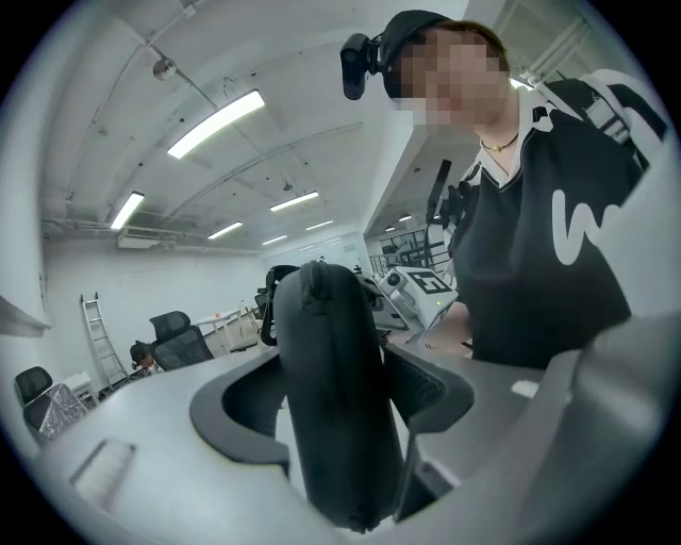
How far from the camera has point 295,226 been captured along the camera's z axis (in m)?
5.88

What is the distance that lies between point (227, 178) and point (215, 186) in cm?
33.5

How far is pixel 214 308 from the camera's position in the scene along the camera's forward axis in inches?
156.60

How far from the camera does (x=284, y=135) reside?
2.11 m

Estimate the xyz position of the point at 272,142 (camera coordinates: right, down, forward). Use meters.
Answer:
(-1.065, -2.146, 2.161)

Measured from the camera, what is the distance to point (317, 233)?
5.84 metres

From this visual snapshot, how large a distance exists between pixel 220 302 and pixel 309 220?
161.98 inches

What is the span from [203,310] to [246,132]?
4311 millimetres

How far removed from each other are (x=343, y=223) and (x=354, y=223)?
0.42 m

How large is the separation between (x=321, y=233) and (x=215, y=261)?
3.81 m

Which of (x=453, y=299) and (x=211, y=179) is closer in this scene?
(x=453, y=299)

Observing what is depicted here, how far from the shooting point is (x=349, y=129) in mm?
2320

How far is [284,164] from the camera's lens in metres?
2.85

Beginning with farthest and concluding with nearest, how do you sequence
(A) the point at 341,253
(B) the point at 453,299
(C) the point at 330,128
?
1. (A) the point at 341,253
2. (C) the point at 330,128
3. (B) the point at 453,299

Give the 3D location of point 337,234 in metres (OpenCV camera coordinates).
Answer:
(0.038, -1.291, 5.722)

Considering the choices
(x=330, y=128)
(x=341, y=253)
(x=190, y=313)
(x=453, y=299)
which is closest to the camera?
(x=453, y=299)

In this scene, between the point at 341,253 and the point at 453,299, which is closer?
the point at 453,299

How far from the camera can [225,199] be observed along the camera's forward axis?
320.9 centimetres

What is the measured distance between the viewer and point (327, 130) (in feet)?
7.39

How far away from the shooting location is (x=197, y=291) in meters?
3.62

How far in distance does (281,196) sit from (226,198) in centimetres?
146.9

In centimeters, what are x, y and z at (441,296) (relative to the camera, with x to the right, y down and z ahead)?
(12.9, 3.2, 17.7)

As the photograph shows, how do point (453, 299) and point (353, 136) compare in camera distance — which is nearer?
point (453, 299)
